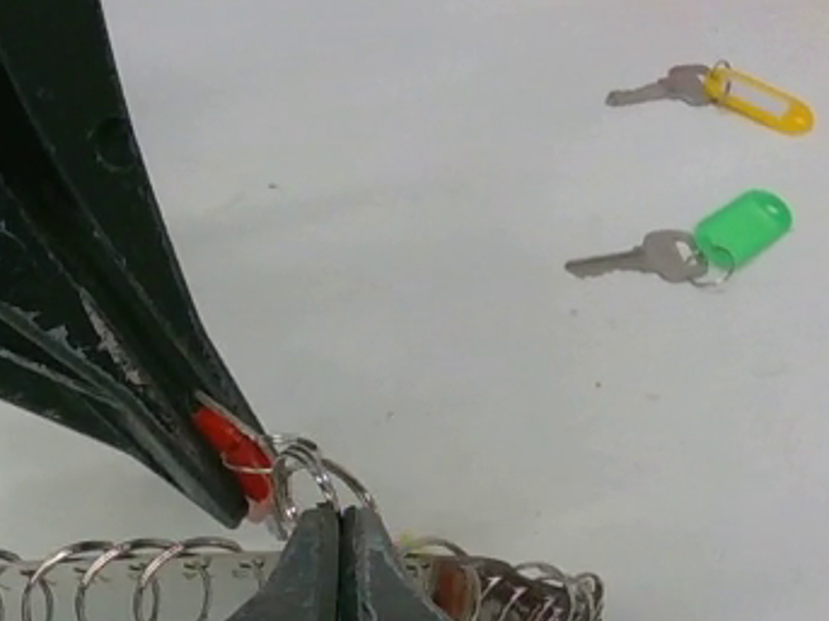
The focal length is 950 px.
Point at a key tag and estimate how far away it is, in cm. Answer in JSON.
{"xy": [738, 90], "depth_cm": 40.6}
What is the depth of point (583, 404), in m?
0.321
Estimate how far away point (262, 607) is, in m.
0.101
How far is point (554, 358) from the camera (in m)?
0.331
